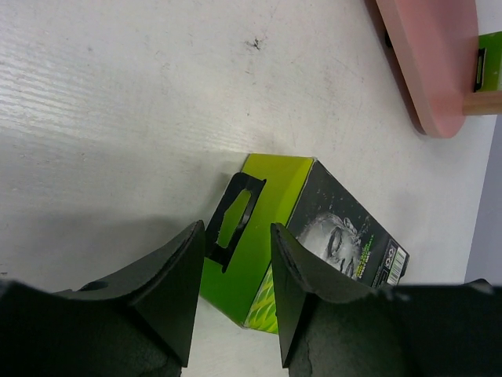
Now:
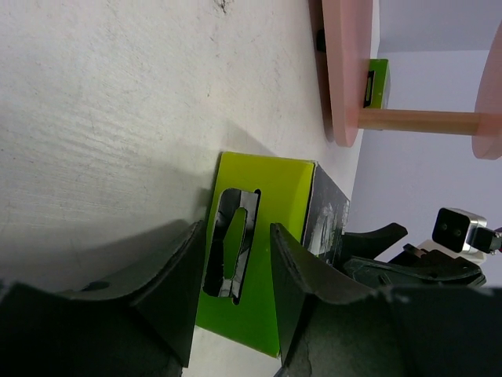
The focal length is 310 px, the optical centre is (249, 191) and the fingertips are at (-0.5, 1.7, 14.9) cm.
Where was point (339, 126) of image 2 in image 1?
[425, 118]
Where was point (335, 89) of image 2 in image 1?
[412, 83]
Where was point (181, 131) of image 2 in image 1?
[224, 144]
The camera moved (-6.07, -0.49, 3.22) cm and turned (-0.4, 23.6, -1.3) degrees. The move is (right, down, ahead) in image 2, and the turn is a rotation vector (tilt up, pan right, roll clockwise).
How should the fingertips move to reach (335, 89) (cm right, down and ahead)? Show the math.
In image 1: (412, 83)
Lens distortion: small
Without the rotation = (412, 83) rotated by (0.4, -23.6, 1.3) degrees = (274, 95)
Disparity in x = 274 − 335 = -61 px
Pixels from centre = 274 − 249 = 25 px
Depth = (focal length × move right − pixels from centre × move ahead) / disparity = (310 × (-6.07) − 25 × 3.22) / (-61) = (-1881.7 − 80.5) / (-61) = -1962.2 / (-61) = 32.2 cm
Right of the camera = (x − centre x) × depth / focal length = (335 − 249) × 32.2 / 310 = 8.9 cm
Down from the camera = (y − centre y) × depth / focal length = (89 − 191) × 32.2 / 310 = -10.6 cm
From the fingertips = (right, down, depth) − fingertips = (8.9, -10.6, 32.2) − (-0.5, 1.7, 14.9) = (9.4, -12.3, 17.3) cm
Between the fingers? no
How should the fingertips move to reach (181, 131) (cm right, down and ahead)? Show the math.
In image 1: (224, 144)
Lens distortion: small
Without the rotation = (224, 144) rotated by (0.4, -23.6, 1.3) degrees = (84, 133)
Disparity in x = 84 − 181 = -97 px
Pixels from centre = 84 − 249 = -165 px
Depth = (focal length × move right − pixels from centre × move ahead) / disparity = (310 × (-6.07) − (-165) × 3.22) / (-97) = (-1881.7 − (-531.3)) / (-97) = -1350.4 / (-97) = 13.9 cm
Right of the camera = (x − centre x) × depth / focal length = (181 − 249) × 13.9 / 310 = -3.0 cm
Down from the camera = (y − centre y) × depth / focal length = (131 − 191) × 13.9 / 310 = -2.7 cm
From the fingertips = (right, down, depth) − fingertips = (-3.0, -2.7, 13.9) − (-0.5, 1.7, 14.9) = (-2.5, -4.4, -1.0) cm
Between the fingers? no
